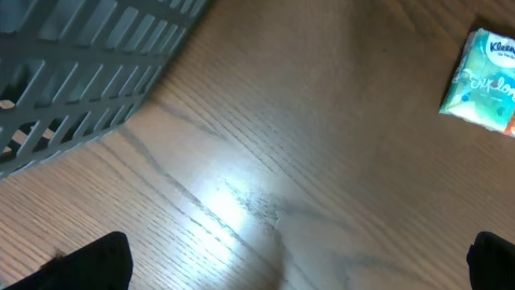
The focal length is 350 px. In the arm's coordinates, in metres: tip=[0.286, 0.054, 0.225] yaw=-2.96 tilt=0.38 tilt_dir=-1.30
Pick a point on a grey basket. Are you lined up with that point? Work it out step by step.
Grey basket: pixel (77, 7)
Spot straight below the gripper: (304, 147)
Gap right in the image ≈ -0.098 m
Gap up in the image ≈ 0.083 m
Image right, in the arm's axes = (cos(yaw), sin(yaw)) = (cos(-2.96), sin(-2.96)) = (-0.984, -0.181)
Image up, in the arm's axes = (-sin(yaw), cos(yaw)) = (0.181, -0.984)
Move = gap right × image right + gap up × image up = -0.098 × (-0.984, -0.181) + 0.083 × (0.181, -0.984) = (0.111, -0.064) m
Goal = tip + move = (0.286, 0.054) + (0.111, -0.064) = (0.397, -0.010) m
Length of the move = √(0.111² + (-0.064)²) = 0.128 m
Lined up (within 0.02 m)? 0.128 ≥ 0.02, so no
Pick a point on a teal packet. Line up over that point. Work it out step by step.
Teal packet: pixel (499, 59)
Spot straight below the gripper: (304, 147)
Gap right in the image ≈ 0.158 m
Gap up in the image ≈ 0.078 m
Image right, in the arm's axes = (cos(yaw), sin(yaw)) = (cos(-2.96), sin(-2.96)) = (-0.984, -0.181)
Image up, in the arm's axes = (-sin(yaw), cos(yaw)) = (0.181, -0.984)
Move = gap right × image right + gap up × image up = 0.158 × (-0.984, -0.181) + 0.078 × (0.181, -0.984) = (-0.141, -0.105) m
Goal = tip + move = (0.286, 0.054) + (-0.141, -0.105) = (0.145, -0.051) m
Length of the move = √((-0.141)² + (-0.105)²) = 0.176 m
Lined up before moving (within 0.02 m)? 0.176 ≥ 0.02, so no
